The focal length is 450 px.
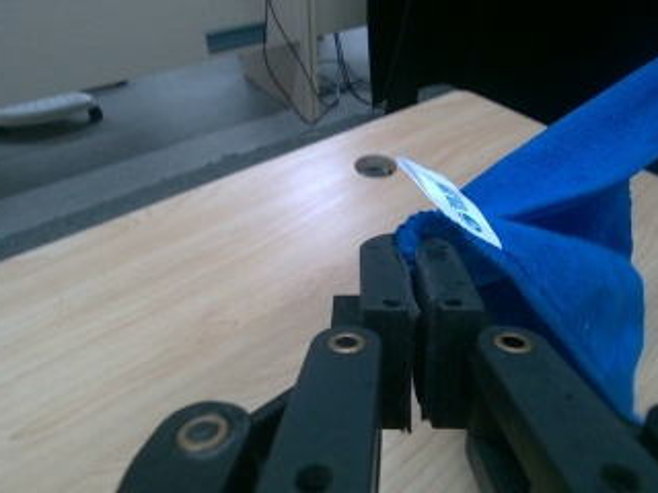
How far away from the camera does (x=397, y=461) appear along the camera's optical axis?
27.5 centimetres

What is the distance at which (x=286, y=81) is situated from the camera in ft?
6.079

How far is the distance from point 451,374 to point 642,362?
33.2cm

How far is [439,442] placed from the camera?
28.3 cm

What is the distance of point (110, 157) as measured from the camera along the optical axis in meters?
1.615

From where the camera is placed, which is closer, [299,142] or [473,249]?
[473,249]

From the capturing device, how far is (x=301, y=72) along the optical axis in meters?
1.750

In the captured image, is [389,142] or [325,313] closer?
[325,313]

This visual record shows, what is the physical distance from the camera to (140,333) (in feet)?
1.154

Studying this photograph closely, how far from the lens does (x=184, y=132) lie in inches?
68.53

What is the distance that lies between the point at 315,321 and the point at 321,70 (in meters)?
1.959

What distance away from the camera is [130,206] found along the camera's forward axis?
4.624 ft

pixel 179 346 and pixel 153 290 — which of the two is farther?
pixel 153 290

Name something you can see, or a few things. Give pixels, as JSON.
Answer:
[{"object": "cloth", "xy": [558, 247]}, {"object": "tag", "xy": [447, 202]}]

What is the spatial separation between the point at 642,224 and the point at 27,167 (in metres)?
1.778

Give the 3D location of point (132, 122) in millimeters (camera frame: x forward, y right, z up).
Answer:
(1801, -768, 489)

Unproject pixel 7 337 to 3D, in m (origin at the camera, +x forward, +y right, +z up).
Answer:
(0.353, -0.243, -0.069)

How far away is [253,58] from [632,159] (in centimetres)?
204.2
